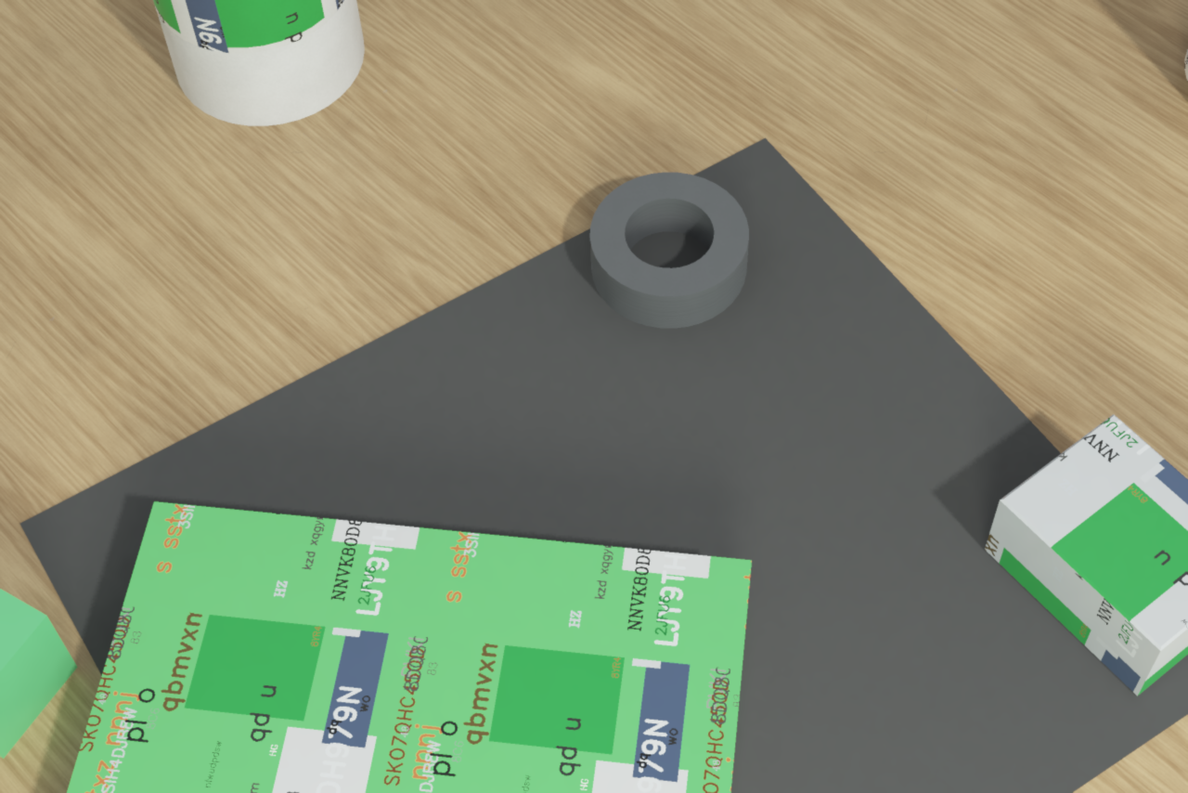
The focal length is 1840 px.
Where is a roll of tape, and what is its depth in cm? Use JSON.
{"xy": [675, 286], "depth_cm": 64.7}
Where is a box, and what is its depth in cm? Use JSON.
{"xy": [1105, 550], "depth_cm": 56.8}
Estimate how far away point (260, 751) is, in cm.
54.1
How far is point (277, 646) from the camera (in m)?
0.560
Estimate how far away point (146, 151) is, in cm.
71.5
